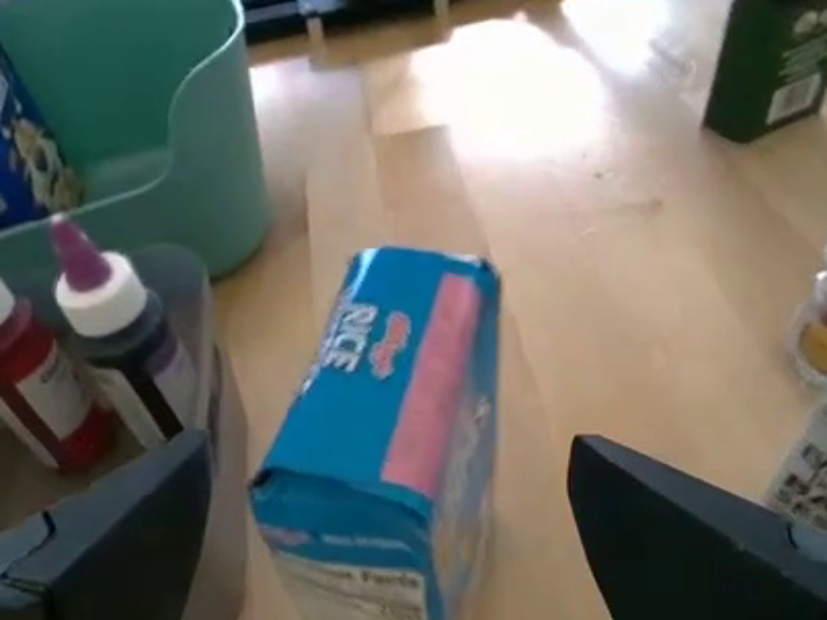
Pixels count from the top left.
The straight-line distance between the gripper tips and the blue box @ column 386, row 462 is 1.5 centimetres.
